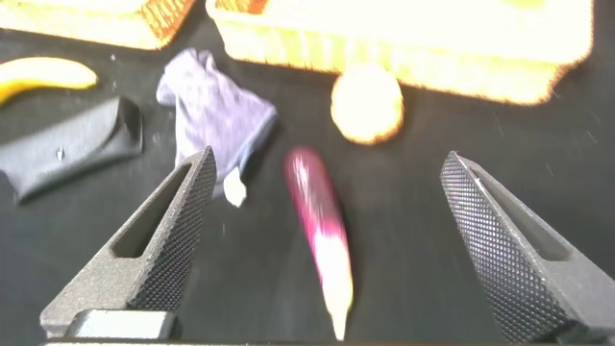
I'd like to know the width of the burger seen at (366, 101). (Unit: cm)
about 7.5 cm

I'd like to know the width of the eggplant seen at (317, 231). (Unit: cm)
about 3.3 cm

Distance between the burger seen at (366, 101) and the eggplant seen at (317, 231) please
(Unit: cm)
about 13.9 cm

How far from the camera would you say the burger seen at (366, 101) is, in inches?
about 12.4 in

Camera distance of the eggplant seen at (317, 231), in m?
about 0.279 m

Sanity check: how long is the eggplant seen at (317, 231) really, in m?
about 0.159 m

